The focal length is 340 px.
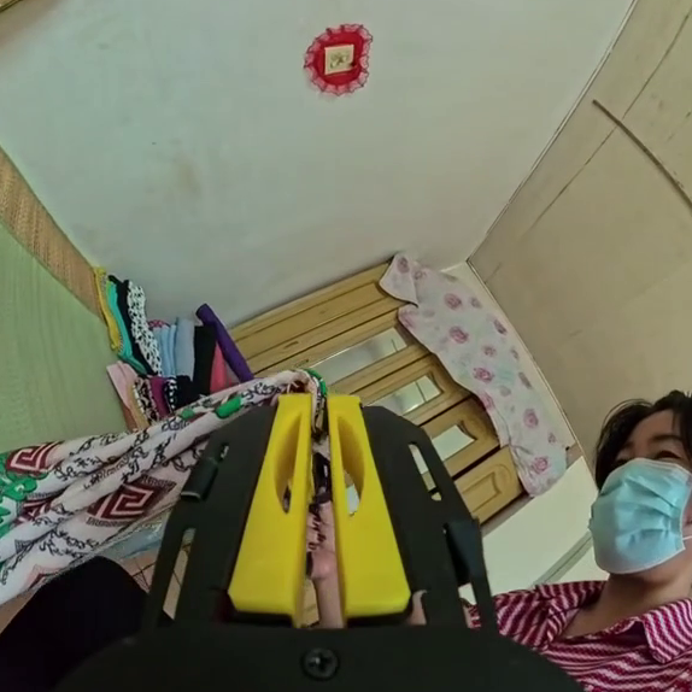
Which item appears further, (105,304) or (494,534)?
(494,534)

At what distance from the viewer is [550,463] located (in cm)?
206.1

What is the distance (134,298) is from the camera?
138.0cm

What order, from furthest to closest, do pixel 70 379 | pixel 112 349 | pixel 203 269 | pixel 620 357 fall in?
pixel 620 357, pixel 203 269, pixel 112 349, pixel 70 379

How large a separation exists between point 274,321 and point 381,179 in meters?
1.19

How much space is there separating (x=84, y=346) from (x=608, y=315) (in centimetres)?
327.7

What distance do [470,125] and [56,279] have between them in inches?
87.98

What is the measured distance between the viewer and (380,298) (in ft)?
8.37

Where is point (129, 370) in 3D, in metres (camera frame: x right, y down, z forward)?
(-0.805, 0.067, 1.105)

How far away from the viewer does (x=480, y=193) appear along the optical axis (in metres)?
2.52

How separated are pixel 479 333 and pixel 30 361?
8.421 ft

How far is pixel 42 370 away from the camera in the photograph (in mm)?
639

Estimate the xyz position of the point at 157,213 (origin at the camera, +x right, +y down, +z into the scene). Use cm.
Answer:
(-81.5, -61.6, 132.1)

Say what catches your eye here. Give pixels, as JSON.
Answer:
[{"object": "shirt", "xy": [65, 504]}, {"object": "person", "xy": [654, 651]}]

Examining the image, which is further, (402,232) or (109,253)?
(402,232)

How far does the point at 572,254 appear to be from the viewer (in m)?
2.47

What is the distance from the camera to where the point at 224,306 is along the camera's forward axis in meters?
2.15

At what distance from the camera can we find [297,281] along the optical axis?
7.794ft
